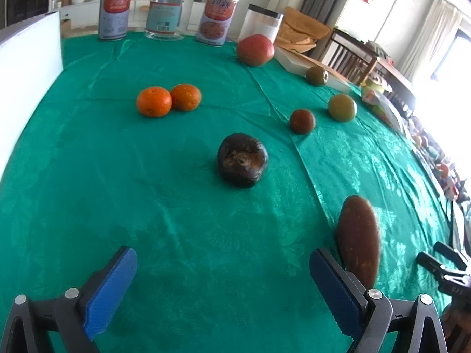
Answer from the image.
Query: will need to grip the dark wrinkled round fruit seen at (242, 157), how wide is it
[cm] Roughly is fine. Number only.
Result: 4
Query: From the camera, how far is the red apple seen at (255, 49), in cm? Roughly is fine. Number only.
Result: 30
